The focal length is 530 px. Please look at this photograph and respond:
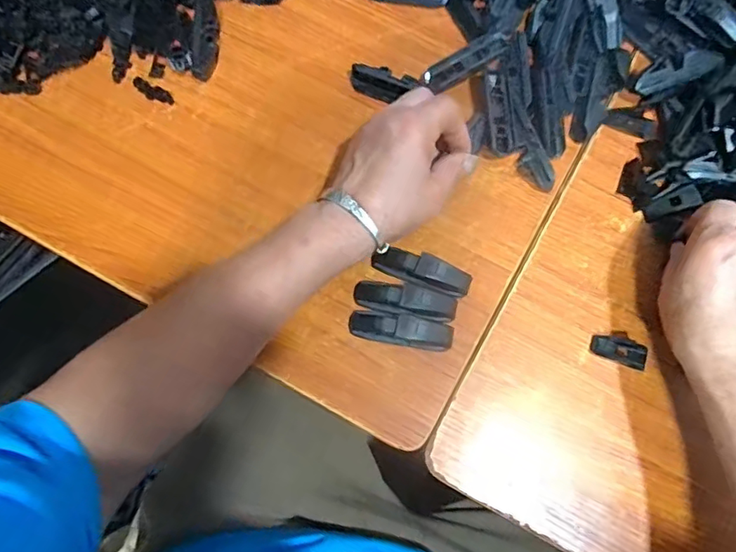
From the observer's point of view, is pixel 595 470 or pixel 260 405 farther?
pixel 260 405

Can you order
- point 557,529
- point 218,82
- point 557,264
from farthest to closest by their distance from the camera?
point 218,82 → point 557,264 → point 557,529

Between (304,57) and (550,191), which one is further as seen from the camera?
(304,57)

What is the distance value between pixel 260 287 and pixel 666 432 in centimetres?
30.7

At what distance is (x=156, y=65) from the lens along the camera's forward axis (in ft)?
1.532

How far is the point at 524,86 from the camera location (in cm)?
43.4

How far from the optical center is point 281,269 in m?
0.335

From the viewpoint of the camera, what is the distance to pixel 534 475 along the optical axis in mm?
375

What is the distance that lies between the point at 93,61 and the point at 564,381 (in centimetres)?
46.4

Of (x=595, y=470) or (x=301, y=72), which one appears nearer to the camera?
(x=595, y=470)

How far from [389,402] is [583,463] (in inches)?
5.89

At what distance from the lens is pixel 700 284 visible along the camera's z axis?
1.054 ft

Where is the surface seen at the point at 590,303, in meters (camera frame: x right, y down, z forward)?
(0.174, 0.022, 0.402)

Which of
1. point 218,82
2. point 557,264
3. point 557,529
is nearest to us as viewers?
point 557,529

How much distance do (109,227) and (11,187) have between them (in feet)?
0.271

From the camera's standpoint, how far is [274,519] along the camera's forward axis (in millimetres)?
449

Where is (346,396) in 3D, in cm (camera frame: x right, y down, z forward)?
(-1.5, 9.0, 39.4)

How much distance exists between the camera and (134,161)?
17.95 inches

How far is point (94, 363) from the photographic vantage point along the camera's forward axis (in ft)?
1.015

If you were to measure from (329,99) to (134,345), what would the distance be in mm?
260

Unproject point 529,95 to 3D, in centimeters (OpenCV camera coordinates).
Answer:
(13.2, -14.6, 43.2)

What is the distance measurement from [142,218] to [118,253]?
33 millimetres

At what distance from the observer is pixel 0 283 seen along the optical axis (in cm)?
76.4
